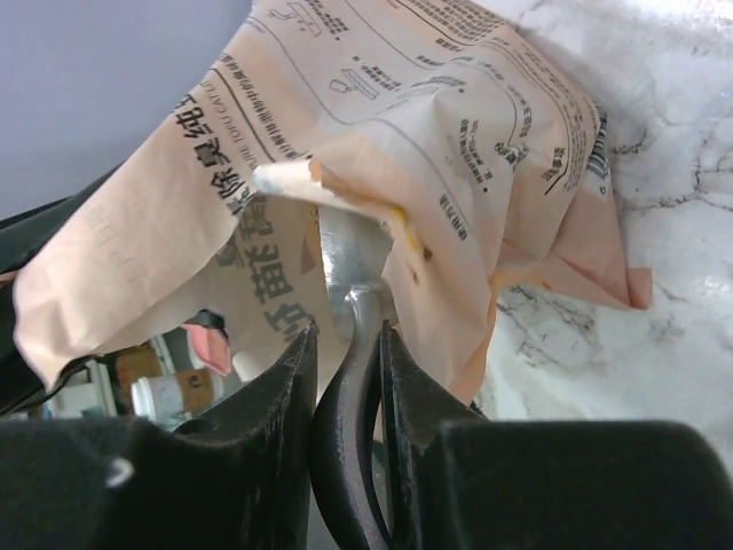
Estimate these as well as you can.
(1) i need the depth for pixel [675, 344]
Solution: approx. 0.226 m
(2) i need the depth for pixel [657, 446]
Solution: approx. 0.035 m
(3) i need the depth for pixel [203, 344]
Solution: approx. 0.855 m
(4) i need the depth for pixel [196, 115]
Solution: approx. 0.171 m
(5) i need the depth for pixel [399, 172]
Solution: approx. 0.157 m
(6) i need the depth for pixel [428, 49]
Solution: approx. 0.211 m
